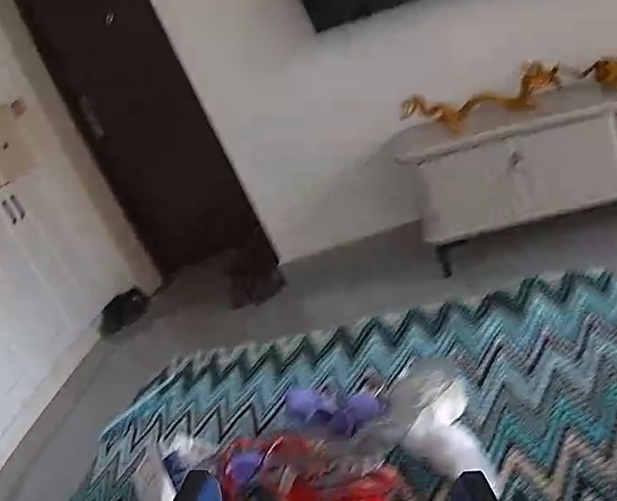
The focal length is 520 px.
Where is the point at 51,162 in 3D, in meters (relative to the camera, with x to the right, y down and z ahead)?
(-1.310, -0.501, 2.421)

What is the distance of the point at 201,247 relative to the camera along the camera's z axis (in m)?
2.71

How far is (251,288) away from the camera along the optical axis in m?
1.99

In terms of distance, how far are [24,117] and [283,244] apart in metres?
1.56

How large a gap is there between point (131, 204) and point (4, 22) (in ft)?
4.22

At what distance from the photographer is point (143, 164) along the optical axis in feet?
8.42

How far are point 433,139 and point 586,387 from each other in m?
1.17

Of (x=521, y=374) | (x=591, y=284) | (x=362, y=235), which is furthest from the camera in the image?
(x=362, y=235)

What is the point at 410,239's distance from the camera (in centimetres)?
177.8

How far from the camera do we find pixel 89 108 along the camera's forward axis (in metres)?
2.50

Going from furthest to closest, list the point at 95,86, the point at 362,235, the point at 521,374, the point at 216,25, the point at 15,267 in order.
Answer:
the point at 95,86, the point at 15,267, the point at 362,235, the point at 216,25, the point at 521,374

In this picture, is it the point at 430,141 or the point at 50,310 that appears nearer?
the point at 430,141

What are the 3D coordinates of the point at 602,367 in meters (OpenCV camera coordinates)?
(0.229, 0.083, 0.351)

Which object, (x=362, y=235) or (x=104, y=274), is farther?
(x=104, y=274)

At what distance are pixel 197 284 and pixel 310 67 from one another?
4.238 feet

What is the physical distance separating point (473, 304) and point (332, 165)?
1.30 m

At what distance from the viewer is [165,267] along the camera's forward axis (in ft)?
9.31

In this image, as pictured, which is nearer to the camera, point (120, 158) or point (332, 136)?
point (332, 136)

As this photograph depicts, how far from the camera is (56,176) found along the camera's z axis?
7.988ft

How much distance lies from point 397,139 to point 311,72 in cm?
35.5

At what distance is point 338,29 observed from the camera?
5.041 feet

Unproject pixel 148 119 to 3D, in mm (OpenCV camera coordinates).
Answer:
(-788, -672, 2447)

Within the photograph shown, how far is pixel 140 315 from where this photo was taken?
251.0 cm
